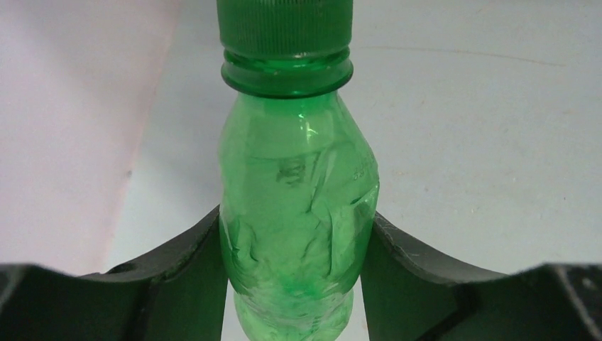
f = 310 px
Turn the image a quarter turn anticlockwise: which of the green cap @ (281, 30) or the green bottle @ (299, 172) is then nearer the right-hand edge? The green bottle.
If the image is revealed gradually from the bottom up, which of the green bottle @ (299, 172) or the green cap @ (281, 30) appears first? The green bottle.
